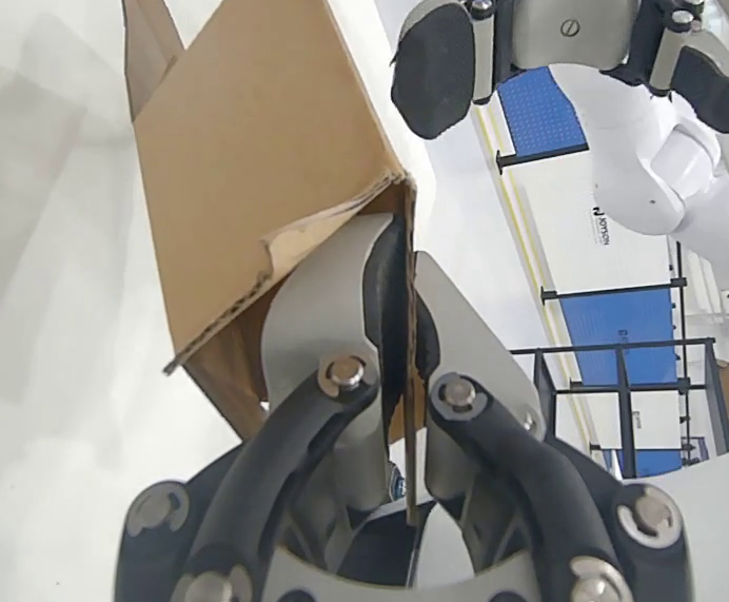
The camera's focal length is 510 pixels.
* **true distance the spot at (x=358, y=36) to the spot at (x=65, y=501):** 19.9 in
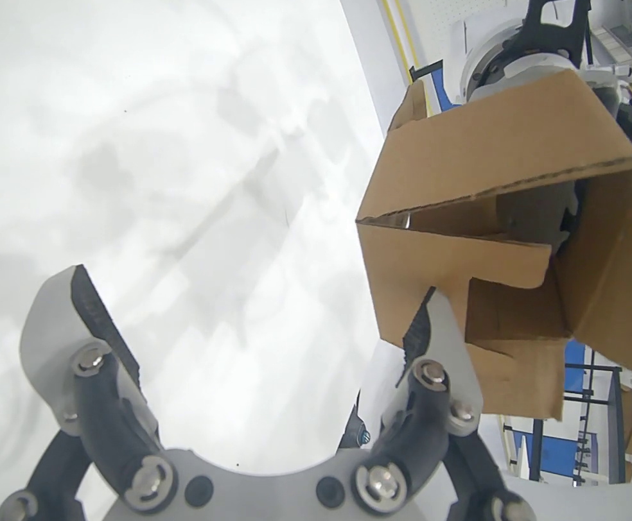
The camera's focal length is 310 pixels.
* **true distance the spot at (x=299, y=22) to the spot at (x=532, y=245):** 16.8 in
